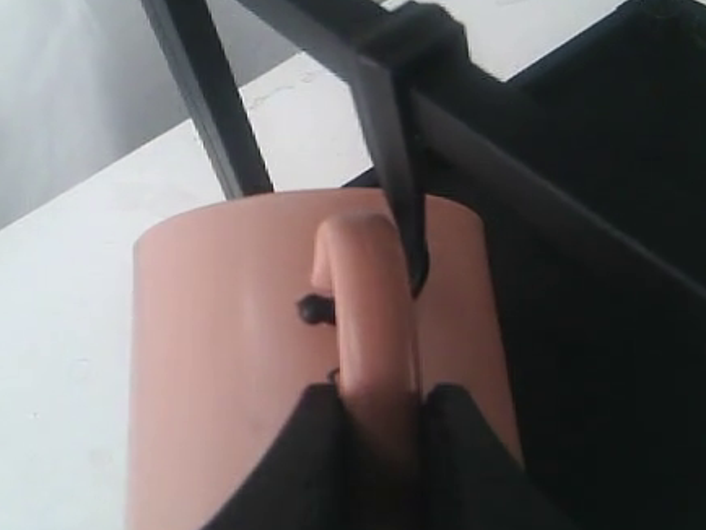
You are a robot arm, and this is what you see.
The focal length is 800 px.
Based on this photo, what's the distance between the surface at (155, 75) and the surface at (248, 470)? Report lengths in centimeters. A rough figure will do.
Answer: 64 centimeters.
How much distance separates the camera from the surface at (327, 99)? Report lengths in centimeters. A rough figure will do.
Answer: 66 centimeters.
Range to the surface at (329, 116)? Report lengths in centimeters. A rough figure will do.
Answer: 65 centimeters.
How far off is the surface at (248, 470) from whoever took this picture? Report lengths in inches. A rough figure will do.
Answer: 5 inches.
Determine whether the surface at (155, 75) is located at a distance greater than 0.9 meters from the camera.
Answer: No.
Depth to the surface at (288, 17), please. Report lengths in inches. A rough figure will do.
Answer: 5 inches.
